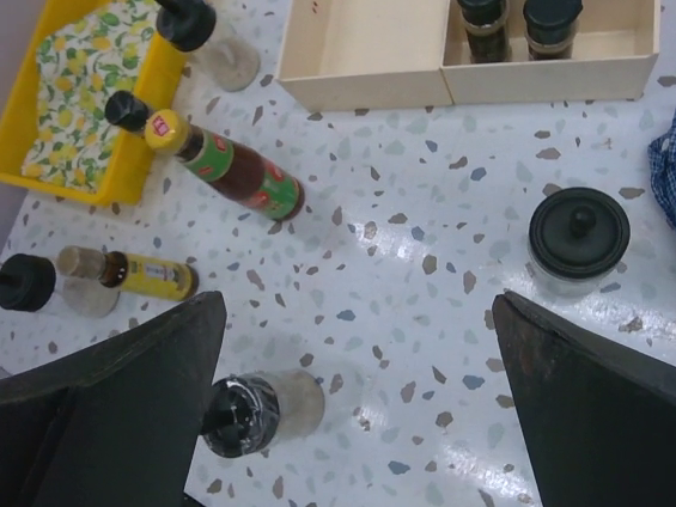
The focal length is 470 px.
**Could you tell me how far apart the slim yellow-labelled bottle at (x=132, y=273) and the yellow cap at (x=166, y=129) really are? A rough figure will do. Tell me briefly.**
Looks like 174 mm.

**What's the range from the camera to the yellow cap? A rough figure will do. Tell me briefly.**
Looks like 348 mm.

**i wonder if the yellow cap is wider than 70 mm
(Y/N)**
N

**Quick check: width of the slim yellow-labelled bottle? A rough figure will do. Tell me briefly.**
37 mm or so.

